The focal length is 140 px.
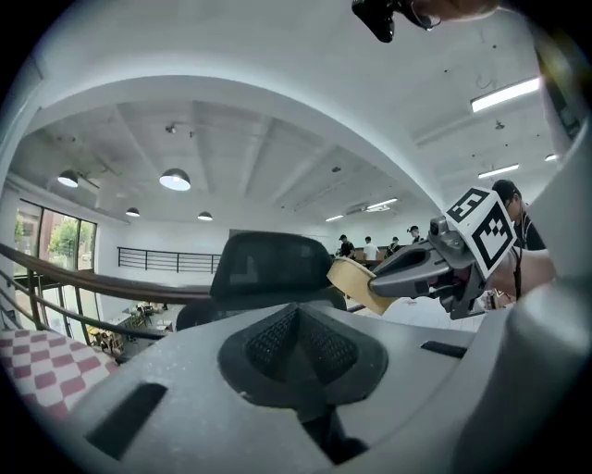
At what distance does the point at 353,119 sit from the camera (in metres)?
0.999

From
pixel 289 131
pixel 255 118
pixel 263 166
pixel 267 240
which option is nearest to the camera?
pixel 267 240

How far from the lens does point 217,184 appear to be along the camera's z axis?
179.55 inches

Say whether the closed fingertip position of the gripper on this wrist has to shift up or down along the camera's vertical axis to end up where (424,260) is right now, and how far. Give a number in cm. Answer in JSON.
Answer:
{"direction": "up", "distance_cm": 2.2}

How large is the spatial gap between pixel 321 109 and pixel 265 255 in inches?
43.40

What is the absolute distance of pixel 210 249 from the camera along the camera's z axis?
518.0 centimetres

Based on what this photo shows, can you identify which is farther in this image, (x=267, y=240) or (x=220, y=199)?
(x=220, y=199)

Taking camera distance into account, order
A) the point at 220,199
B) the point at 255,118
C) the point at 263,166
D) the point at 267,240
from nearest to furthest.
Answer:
1. the point at 267,240
2. the point at 255,118
3. the point at 263,166
4. the point at 220,199

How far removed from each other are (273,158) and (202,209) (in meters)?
3.716

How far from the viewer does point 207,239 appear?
16.952 ft

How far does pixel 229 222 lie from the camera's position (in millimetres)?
5672

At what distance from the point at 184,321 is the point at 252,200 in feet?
21.033

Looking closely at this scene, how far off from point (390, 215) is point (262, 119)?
18.095 feet

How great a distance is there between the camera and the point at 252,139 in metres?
2.688

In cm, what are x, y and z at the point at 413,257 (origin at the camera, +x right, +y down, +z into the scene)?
(17.6, 3.3, 17.3)

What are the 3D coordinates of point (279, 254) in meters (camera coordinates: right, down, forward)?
(-0.046, 0.054, 0.408)

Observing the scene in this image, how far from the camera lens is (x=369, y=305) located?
0.178 m

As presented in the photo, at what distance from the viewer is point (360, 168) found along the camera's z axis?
3.387 m

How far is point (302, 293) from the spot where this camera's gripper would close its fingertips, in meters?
0.363

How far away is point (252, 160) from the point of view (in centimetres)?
337.9

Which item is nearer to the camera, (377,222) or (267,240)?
(267,240)

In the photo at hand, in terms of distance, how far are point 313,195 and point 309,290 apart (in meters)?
5.140

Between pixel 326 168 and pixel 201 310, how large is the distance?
13.251 ft

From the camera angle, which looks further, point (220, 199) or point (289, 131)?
point (220, 199)

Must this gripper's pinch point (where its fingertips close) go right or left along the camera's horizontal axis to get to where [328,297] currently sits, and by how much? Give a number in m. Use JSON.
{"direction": "right", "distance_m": 0.112}

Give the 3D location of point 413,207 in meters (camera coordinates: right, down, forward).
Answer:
(4.425, -1.051, 4.315)

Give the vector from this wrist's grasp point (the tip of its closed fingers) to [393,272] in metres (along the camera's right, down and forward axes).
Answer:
(0.122, -0.005, 0.050)
